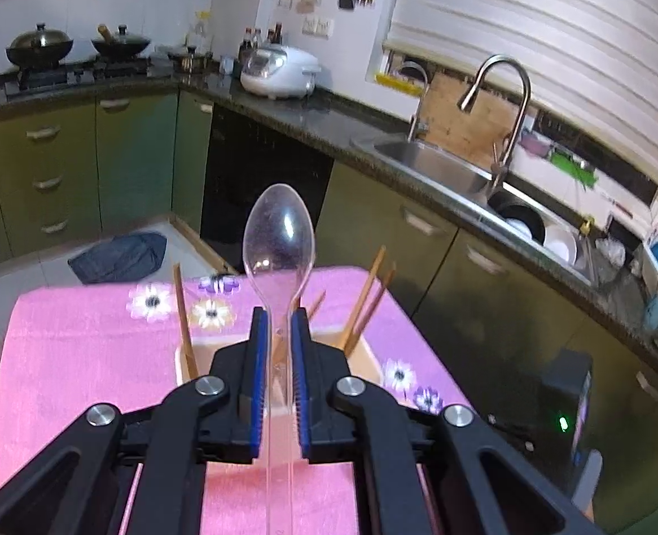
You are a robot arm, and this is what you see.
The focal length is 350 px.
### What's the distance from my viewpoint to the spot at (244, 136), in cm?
approximately 115.1 cm

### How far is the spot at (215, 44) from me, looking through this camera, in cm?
approximately 165.0 cm

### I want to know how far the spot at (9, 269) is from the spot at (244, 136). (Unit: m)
approximately 1.227 m

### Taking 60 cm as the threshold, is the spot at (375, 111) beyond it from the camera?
yes

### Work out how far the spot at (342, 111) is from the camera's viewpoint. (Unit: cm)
approximately 134.1 cm

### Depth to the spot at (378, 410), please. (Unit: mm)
approximately 74 mm

